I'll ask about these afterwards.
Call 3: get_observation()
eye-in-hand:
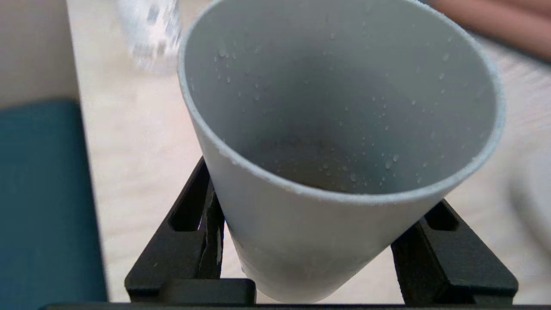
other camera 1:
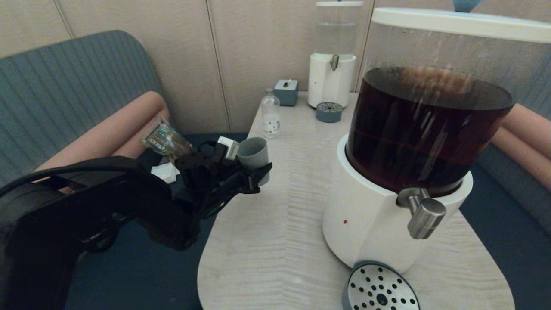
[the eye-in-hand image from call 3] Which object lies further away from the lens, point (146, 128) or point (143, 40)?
Point (143, 40).
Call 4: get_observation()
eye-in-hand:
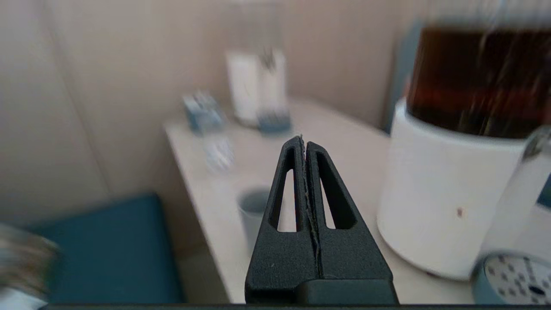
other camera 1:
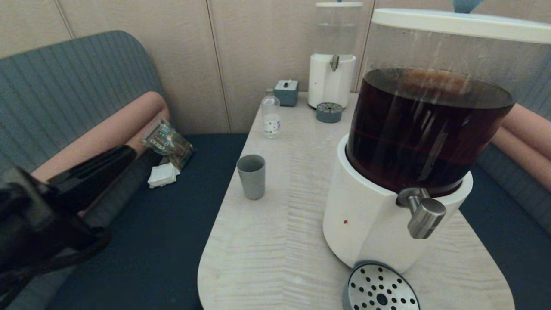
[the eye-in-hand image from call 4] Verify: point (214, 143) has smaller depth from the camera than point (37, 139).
Yes.
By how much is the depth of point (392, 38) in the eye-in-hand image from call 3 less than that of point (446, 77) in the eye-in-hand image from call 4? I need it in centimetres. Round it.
26cm.
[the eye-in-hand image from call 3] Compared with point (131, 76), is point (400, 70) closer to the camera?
Yes.
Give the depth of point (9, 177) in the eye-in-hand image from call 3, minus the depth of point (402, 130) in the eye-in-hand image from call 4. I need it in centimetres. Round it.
19cm.
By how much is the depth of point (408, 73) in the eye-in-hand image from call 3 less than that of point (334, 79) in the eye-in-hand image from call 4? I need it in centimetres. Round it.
135cm.
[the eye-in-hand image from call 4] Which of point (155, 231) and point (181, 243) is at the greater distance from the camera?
Point (181, 243).
